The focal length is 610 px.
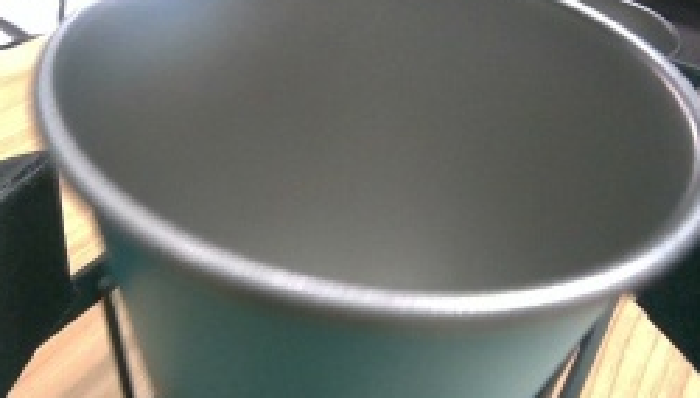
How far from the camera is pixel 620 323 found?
26.1 cm

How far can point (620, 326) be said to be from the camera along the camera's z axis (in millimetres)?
260

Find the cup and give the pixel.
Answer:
(373, 245)

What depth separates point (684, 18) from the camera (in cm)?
108.0

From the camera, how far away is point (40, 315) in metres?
0.079

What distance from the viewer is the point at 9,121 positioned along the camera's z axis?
12.28 inches

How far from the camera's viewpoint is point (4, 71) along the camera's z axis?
0.345m

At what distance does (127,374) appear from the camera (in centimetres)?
20.7

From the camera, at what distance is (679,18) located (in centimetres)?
108.6
